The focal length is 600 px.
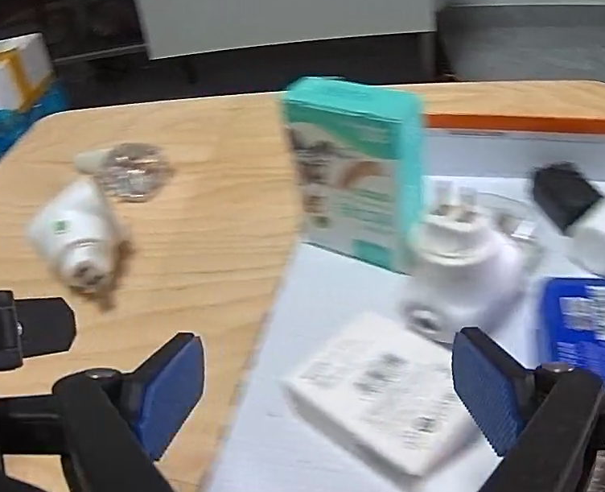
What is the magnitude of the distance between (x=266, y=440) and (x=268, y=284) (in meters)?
0.11

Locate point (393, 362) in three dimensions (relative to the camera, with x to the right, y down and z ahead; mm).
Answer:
(40, 52, 262)

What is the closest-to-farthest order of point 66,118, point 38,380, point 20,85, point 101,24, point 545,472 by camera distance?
1. point 545,472
2. point 38,380
3. point 66,118
4. point 20,85
5. point 101,24

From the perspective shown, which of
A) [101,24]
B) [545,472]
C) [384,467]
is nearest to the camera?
[545,472]

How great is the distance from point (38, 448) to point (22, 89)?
133.5 centimetres

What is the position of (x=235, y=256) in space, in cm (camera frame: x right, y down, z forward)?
(-4.3, 0.7, 38.1)

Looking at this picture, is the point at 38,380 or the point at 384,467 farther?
the point at 38,380

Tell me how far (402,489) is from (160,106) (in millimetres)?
450

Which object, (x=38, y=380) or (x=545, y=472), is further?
(x=38, y=380)

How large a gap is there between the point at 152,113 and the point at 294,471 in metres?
0.41

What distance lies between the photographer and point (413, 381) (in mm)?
253

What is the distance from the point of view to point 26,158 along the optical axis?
0.53m

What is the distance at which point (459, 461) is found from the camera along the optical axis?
0.22 metres

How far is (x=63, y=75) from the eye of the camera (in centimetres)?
145.7

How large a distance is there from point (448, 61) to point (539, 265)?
1244 mm

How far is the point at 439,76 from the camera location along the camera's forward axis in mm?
1351

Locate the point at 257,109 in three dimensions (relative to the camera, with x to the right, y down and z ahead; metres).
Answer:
(-0.041, -0.123, 0.534)

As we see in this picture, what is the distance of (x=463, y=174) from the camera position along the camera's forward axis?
0.40 meters

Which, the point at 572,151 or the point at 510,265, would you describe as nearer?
the point at 510,265

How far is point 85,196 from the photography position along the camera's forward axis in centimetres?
36.5

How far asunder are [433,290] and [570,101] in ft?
0.99

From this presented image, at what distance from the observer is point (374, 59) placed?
149.6 centimetres

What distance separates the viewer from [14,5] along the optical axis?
1.29 m
